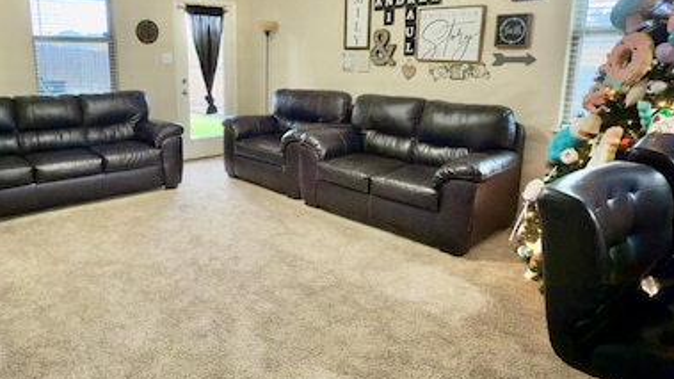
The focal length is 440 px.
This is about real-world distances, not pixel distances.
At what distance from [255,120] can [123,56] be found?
1.67 metres

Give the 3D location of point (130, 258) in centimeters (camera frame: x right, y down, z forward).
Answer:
(-137, 45, 278)

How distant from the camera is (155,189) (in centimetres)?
416

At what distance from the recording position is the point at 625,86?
97.0 inches

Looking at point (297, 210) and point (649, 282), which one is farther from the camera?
point (297, 210)

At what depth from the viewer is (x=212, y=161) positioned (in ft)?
18.0

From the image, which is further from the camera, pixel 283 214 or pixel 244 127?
pixel 244 127

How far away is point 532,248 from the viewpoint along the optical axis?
2810 mm

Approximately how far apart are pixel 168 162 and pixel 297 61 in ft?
6.82

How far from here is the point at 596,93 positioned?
2.57 meters

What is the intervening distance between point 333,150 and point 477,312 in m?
1.86

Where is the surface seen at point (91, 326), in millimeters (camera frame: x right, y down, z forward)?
(-1218, 665, 2099)

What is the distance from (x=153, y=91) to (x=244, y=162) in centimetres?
154

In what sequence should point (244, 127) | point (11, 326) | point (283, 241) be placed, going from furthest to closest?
point (244, 127), point (283, 241), point (11, 326)

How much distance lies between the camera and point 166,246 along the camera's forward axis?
9.81 ft

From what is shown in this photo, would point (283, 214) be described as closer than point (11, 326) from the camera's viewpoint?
No

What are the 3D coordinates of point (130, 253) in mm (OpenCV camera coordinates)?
(-1404, 424, 2854)

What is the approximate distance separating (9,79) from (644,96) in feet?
16.5

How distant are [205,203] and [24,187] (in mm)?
1466

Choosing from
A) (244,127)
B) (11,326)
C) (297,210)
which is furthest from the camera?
(244,127)

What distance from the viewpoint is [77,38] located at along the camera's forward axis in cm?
420

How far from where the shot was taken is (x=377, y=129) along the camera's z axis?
4.17 metres

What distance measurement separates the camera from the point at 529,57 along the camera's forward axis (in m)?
3.53
